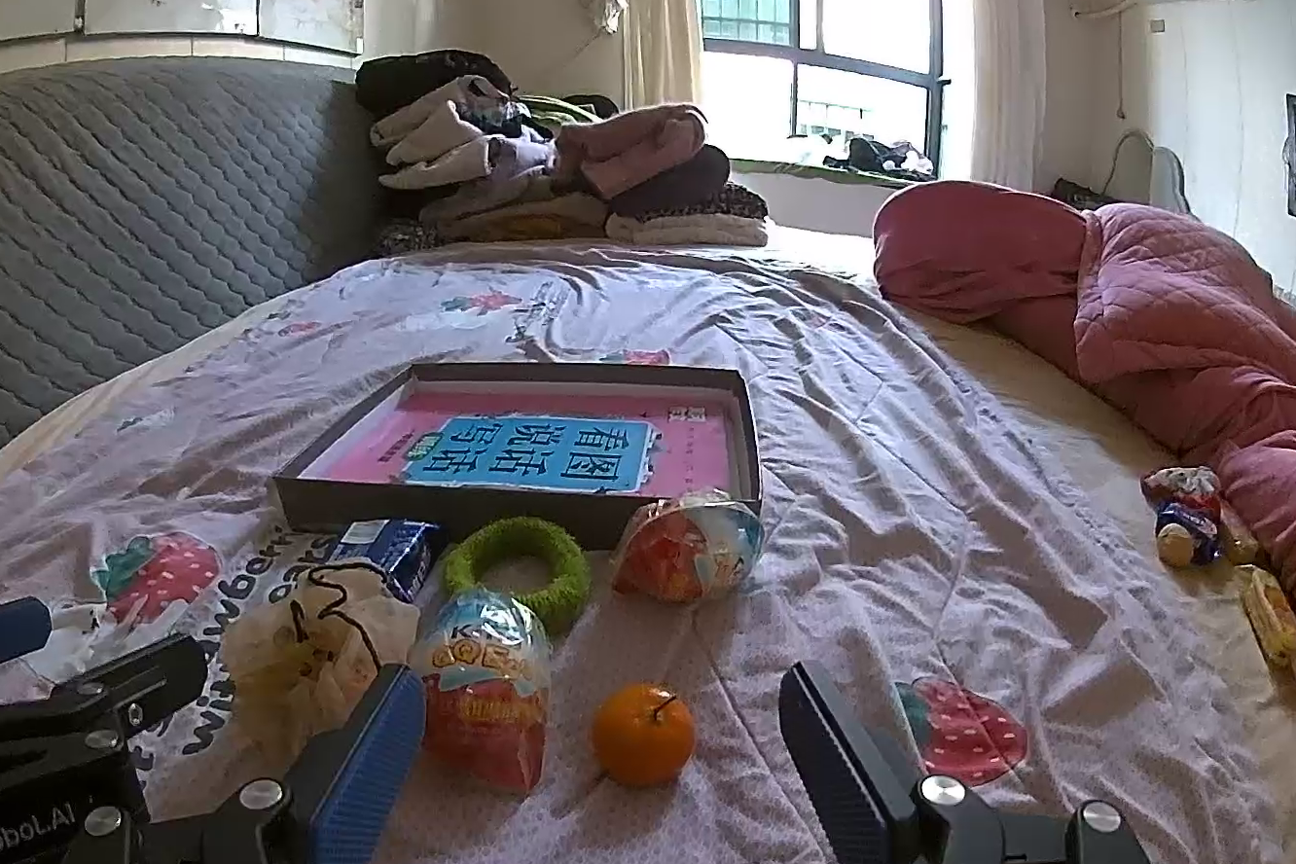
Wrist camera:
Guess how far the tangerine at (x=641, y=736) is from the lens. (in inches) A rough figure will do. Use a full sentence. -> The distance between the lens and the tangerine at (x=641, y=736) is 8 in.
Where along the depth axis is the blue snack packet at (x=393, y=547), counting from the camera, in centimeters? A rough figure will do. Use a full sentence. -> The camera sees the blue snack packet at (x=393, y=547) at a depth of 29 cm.
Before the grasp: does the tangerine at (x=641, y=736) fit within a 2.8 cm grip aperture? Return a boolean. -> False
